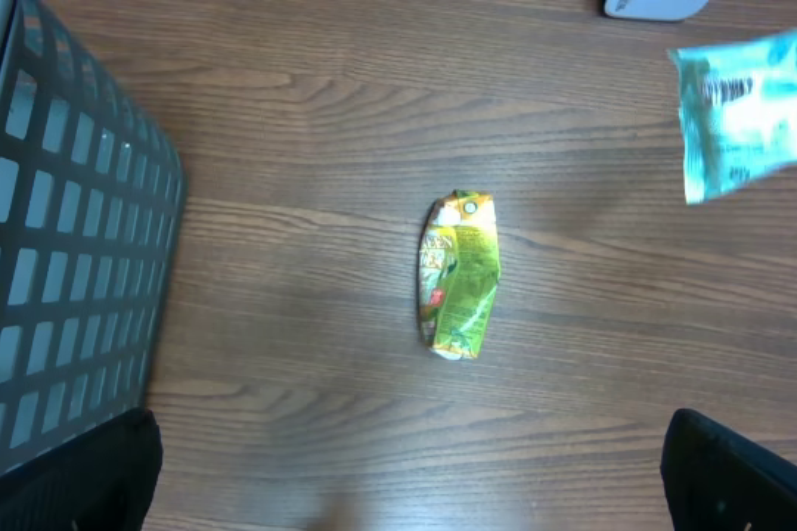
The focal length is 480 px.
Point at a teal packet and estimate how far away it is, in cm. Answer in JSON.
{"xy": [777, 90], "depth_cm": 22.6}
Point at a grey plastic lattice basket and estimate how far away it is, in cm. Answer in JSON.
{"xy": [58, 179], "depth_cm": 23.0}
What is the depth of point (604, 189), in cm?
44.3
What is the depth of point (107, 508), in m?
0.08
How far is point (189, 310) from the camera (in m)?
0.43
